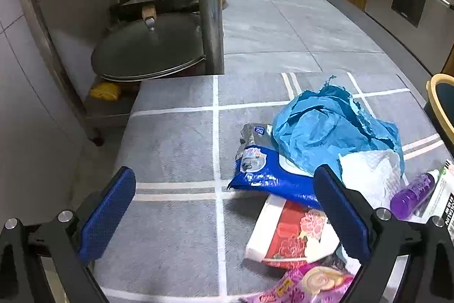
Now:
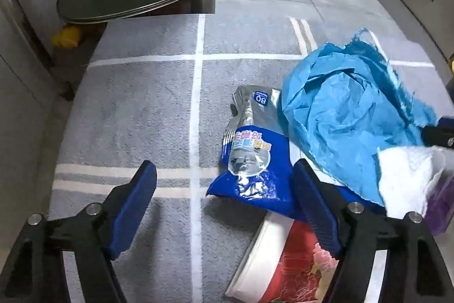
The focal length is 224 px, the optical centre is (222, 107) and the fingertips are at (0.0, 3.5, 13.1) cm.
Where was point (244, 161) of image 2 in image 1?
[249, 164]
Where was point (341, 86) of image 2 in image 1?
[313, 118]
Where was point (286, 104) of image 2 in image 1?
[275, 131]
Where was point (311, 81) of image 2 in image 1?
[292, 117]
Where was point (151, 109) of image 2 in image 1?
[185, 144]
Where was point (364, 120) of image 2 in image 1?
[329, 137]
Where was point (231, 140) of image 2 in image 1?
[241, 156]
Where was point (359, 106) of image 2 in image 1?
[324, 129]
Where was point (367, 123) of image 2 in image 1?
[332, 139]
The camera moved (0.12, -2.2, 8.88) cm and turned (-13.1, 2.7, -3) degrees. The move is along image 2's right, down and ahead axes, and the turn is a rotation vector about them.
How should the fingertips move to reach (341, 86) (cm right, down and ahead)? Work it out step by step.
In image 1: (313, 118)
Lens distortion: too large to triangulate
Depth by eye ~ 15.1 cm
Right of the camera ~ 8.9 cm
Down from the camera ~ -1.6 cm
From the fingertips = (right, down, depth) - fingertips = (8.9, -1.6, 15.1) - (0.0, 3.5, 13.1) = (8.9, -5.1, 2.0) cm
Is that point where the fingertips would close? no
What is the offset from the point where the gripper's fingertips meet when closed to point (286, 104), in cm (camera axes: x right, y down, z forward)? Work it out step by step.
In image 1: (275, 131)
Lens distortion: small
With the camera's turn undone = (275, 131) rotated by (13.1, -2.7, 3) degrees = (264, 82)
Shift in x = 264 - 286 = -22 px
Pixels from centre = 264 - 222 = 42 px
Depth = (focal length * move right - pixels from centre * move ahead) / shift = (224 * 0.12 - 42 * 8.88) / (-22) = (26.88 - 372.96) / (-22) = -346.08 / (-22) = 15.7 cm
Right of the camera = (x - centre x) * depth / focal length = (286 - 222) * 15.7 / 224 = 4.5 cm
Down from the camera = (y - centre y) * depth / focal length = (104 - 107) * 15.7 / 224 = -0.2 cm
From the fingertips = (right, down, depth) - fingertips = (4.5, -0.2, 15.7) - (0.0, 3.5, 13.1) = (4.5, -3.7, 2.6) cm
Is that point where the fingertips would close? no
